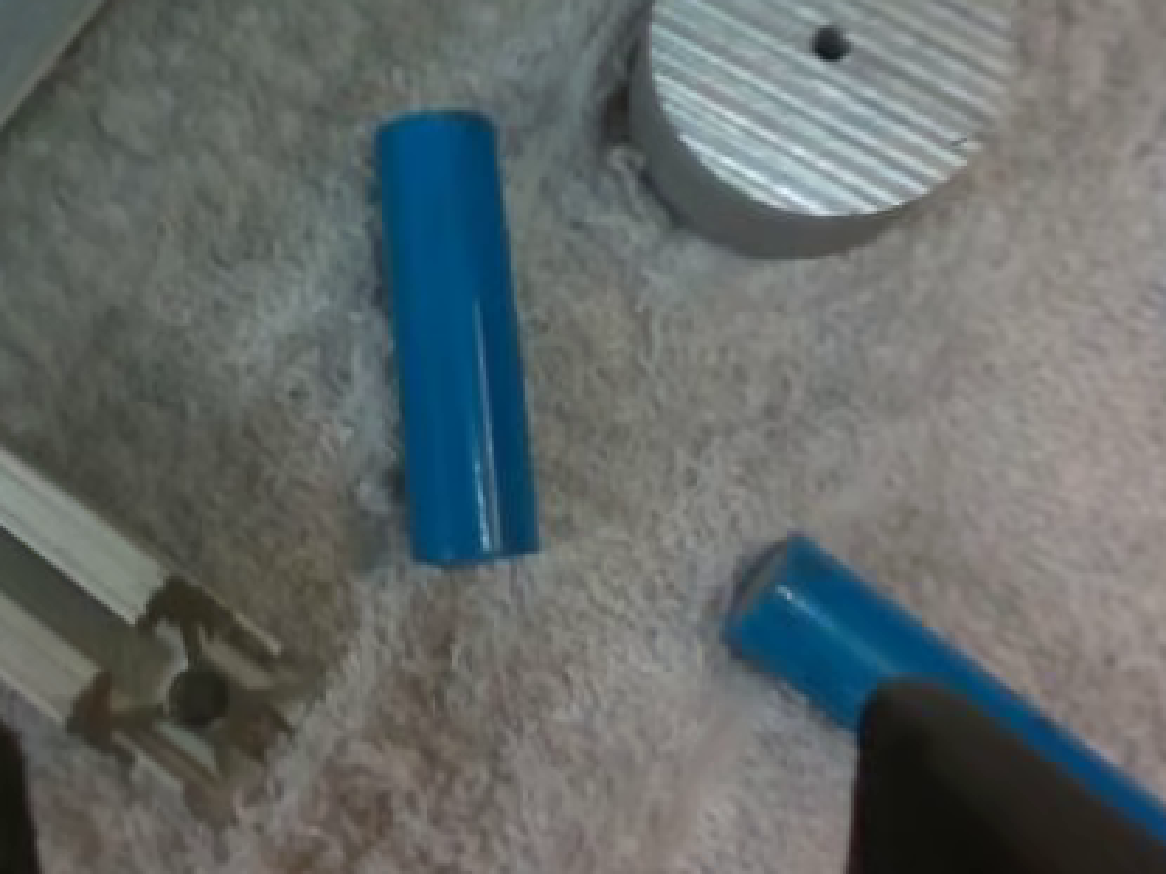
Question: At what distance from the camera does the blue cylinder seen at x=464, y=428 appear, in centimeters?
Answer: ~23.9 centimeters.

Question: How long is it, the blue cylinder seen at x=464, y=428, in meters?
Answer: ~0.065 meters.

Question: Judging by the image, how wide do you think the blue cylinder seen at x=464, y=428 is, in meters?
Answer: ~0.018 meters.

